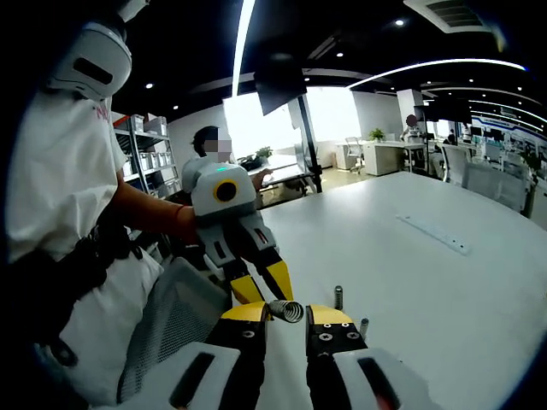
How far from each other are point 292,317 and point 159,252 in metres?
2.052

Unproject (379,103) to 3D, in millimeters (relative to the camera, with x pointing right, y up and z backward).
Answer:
(3031, 3540, -4159)

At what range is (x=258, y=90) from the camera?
3.426 feet

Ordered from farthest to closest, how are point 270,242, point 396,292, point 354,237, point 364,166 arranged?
point 364,166 > point 354,237 > point 396,292 > point 270,242

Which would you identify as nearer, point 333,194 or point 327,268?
point 327,268

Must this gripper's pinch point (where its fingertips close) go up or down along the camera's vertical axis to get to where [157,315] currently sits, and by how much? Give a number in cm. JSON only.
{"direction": "down", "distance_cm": 9.4}

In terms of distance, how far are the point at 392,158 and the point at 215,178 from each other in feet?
13.988

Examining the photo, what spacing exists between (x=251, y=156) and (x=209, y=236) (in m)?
3.218

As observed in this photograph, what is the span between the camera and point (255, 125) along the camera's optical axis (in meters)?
3.784

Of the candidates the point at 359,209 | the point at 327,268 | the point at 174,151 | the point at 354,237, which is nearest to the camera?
the point at 327,268

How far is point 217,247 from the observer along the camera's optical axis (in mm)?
186

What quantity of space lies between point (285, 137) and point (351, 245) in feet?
13.437

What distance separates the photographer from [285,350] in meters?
0.243

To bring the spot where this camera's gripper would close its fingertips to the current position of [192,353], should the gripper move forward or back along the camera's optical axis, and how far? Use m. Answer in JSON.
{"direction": "back", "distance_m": 0.075}

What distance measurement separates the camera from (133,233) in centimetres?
124.6

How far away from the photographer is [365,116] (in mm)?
4246

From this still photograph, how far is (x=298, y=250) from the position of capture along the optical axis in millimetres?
502

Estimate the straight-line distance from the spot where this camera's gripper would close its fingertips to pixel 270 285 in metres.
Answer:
0.050

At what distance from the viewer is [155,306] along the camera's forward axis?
0.724ft

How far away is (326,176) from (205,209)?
4.264 meters

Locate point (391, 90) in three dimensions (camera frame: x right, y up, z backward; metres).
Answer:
(3.590, 4.184, -3.965)

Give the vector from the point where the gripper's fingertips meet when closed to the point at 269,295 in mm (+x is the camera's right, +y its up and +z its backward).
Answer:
(-30, -105, -246)

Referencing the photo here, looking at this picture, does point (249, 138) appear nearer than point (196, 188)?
No

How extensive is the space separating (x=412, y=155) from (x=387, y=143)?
0.743 m

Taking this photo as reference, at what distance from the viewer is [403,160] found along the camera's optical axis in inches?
134.43

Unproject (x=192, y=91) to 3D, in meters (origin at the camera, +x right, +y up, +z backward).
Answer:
(-1.826, 2.618, -2.735)
